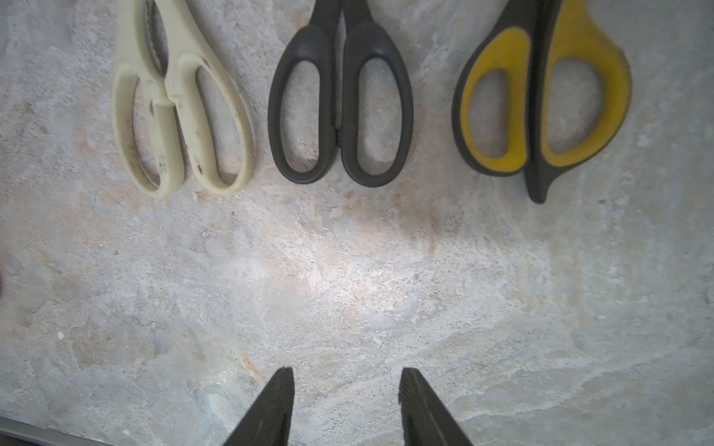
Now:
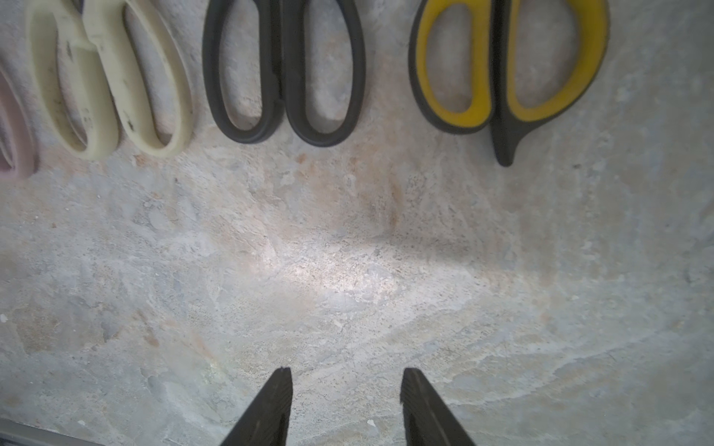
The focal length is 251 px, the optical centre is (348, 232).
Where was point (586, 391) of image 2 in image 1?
[613, 402]
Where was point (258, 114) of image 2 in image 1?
[312, 157]
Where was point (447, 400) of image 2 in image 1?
[479, 411]
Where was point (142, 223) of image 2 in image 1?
[198, 251]
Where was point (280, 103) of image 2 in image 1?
[335, 148]
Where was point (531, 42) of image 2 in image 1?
[560, 97]
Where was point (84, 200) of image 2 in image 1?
[147, 230]
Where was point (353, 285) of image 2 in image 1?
[392, 306]
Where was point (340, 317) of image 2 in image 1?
[379, 334]
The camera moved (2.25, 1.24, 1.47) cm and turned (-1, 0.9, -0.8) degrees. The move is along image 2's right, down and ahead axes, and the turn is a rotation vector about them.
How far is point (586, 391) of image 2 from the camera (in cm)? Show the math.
Match in image 1: (613, 402)
Lens distortion: small, but non-square pixels can throw off triangulation
Depth by eye ≈ 14.4 cm
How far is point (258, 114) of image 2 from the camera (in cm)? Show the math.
Match in image 1: (312, 157)
Lens distortion: small, but non-square pixels can throw off triangulation
Depth by eye ≈ 12.3 cm
